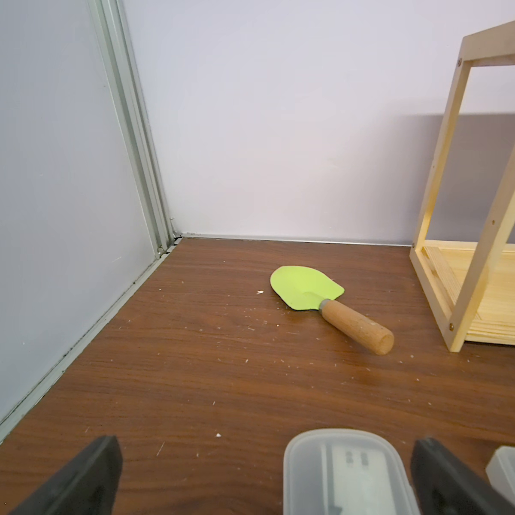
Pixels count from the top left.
Q: what's the side-to-side gap from the fingers to the green spatula at <306, 289>
[millimeters]
A: My estimate is 47 millimeters right.
Q: With 170 millimeters more along my pointing direction, would I still be short of the green spatula at <306, 289>? Return a boolean.
A: True
